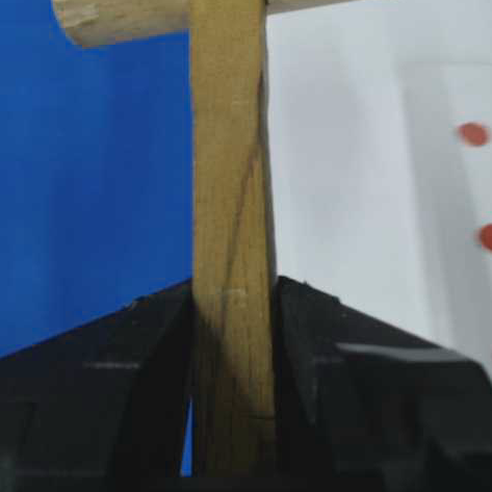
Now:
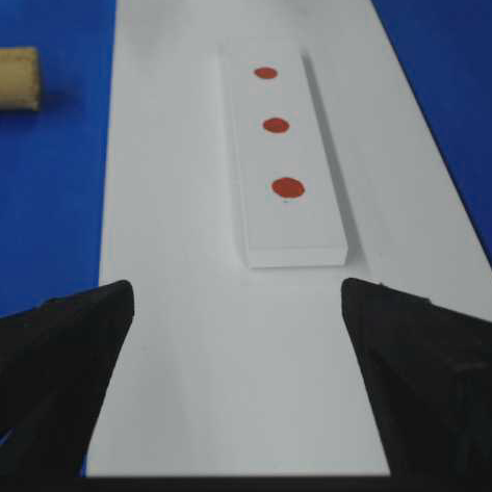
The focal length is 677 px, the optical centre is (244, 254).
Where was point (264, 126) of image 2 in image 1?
[480, 240]
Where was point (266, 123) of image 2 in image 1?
[482, 236]
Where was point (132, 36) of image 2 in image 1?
[281, 51]
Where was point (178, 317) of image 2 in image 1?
out of view
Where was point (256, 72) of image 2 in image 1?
[460, 131]
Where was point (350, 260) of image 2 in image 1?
out of view
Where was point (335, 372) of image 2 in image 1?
out of view
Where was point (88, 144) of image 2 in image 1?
hidden
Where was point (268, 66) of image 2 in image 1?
[477, 121]
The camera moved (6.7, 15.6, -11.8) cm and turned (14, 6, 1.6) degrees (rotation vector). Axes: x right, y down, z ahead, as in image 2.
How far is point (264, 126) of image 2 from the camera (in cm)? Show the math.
In image 1: (480, 240)
Lens distortion: small
Corrected for the turn = (480, 240) rotated by (-14, -6, -1.6) degrees = (409, 400)
Parallax in y = 400 - 126 = 274 px
Pixels from centre = 400 - 254 = 146 px
Depth = (focal length × move down - pixels from centre × move ahead) / parallax = (677 × 15.6 - 146 × (-11.8)) / 274 = (10561.2 - (-1722.8)) / 274 = 12284 / 274 = 44.8 cm
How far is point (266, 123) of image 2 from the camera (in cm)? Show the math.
In image 1: (482, 236)
Lens distortion: small
Corrected for the turn = (482, 236) rotated by (-14, -6, -1.6) degrees = (411, 396)
Parallax in y = 396 - 123 = 273 px
Pixels from centre = 396 - 254 = 142 px
Depth = (focal length × move down - pixels from centre × move ahead) / parallax = (677 × 15.6 - 142 × (-11.8)) / 273 = (10561.2 - (-1675.6)) / 273 = 12236.8 / 273 = 44.8 cm
